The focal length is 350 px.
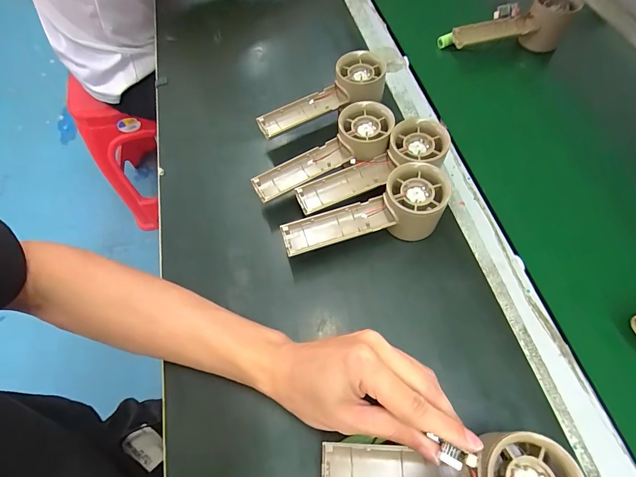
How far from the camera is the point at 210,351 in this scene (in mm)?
265

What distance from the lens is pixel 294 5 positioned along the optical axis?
0.674 m

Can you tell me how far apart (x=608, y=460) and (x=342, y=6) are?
31.23 inches

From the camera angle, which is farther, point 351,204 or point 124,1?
point 124,1

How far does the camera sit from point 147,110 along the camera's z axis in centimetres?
82.2

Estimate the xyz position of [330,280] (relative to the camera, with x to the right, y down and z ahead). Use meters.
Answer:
(0.012, 0.041, 0.343)

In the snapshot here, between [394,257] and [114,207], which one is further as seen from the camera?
[114,207]

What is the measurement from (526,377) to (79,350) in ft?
1.586

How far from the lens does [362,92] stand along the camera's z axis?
0.405 m

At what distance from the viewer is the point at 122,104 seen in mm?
823

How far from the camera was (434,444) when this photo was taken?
21.6cm

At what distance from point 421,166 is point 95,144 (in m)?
1.029

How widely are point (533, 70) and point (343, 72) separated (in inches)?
11.86

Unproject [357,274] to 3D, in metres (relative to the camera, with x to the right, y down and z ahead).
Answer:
(0.038, 0.035, 0.340)

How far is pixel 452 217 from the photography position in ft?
1.194

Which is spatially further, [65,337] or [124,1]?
[124,1]

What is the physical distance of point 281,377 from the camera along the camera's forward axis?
24.8 centimetres

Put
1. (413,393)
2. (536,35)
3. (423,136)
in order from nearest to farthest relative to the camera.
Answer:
(413,393) < (423,136) < (536,35)

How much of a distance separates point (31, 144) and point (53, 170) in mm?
143

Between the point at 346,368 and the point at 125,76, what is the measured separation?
0.826 m

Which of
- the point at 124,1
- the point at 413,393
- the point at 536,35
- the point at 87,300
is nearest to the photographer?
the point at 413,393

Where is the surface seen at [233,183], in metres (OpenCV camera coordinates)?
(-0.092, -0.060, 0.381)

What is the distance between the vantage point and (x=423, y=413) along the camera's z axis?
0.695ft
